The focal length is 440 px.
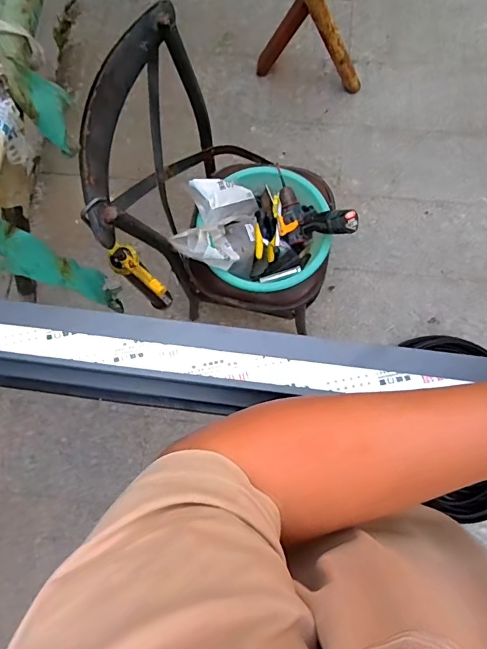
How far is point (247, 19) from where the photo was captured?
5.943 feet

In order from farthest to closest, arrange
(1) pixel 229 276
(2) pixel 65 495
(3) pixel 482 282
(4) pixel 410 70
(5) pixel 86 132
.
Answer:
1. (4) pixel 410 70
2. (3) pixel 482 282
3. (2) pixel 65 495
4. (1) pixel 229 276
5. (5) pixel 86 132

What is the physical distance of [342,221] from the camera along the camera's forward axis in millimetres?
960

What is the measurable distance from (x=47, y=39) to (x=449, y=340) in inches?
78.12

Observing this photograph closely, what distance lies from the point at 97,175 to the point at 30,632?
72.8cm

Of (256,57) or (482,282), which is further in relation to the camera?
(256,57)

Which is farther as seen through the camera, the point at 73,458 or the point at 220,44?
the point at 220,44

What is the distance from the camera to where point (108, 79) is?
2.651ft

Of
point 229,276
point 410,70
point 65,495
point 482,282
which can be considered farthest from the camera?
point 410,70

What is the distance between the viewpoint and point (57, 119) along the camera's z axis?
0.64 meters

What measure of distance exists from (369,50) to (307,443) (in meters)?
2.16

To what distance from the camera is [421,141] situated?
1700 millimetres

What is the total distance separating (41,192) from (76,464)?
3.411ft

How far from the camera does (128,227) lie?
805 millimetres

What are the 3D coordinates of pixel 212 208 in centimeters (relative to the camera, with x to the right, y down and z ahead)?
(-7.1, -26.6, 102.2)

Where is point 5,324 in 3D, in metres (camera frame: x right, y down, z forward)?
(-0.210, 0.000, 0.391)

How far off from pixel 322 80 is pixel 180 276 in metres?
1.26

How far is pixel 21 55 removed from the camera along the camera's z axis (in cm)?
56.3

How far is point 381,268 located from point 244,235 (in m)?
0.72

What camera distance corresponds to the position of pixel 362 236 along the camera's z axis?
161.7cm

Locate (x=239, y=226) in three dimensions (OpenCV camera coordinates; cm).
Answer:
(-1.1, -23.3, 106.1)

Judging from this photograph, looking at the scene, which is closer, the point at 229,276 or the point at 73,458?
the point at 229,276

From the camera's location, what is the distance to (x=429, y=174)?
167.7 cm
